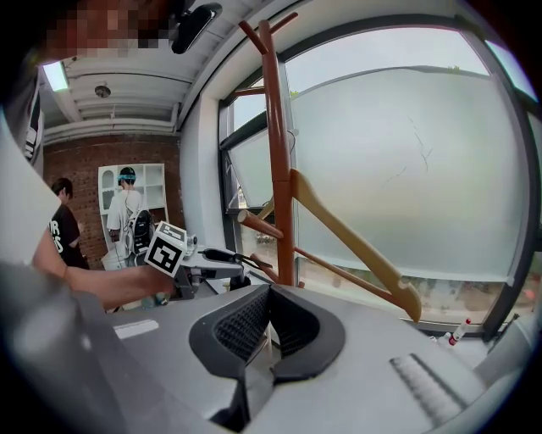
<question>i need the depth for the stand near (x=279, y=170)
Answer in cm.</question>
<answer>20.5</answer>
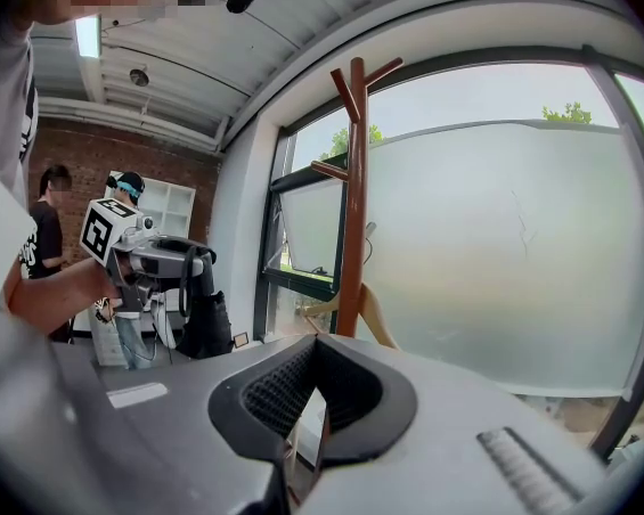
<question>i need the depth for the spot at (x=241, y=278)
Answer in cm.</question>
<answer>144.6</answer>
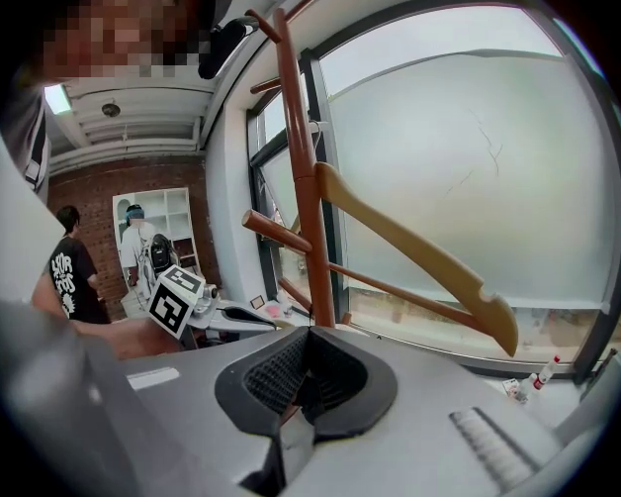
<question>i need the depth for the spot at (x=214, y=319)
Answer in cm.</question>
<answer>18.7</answer>
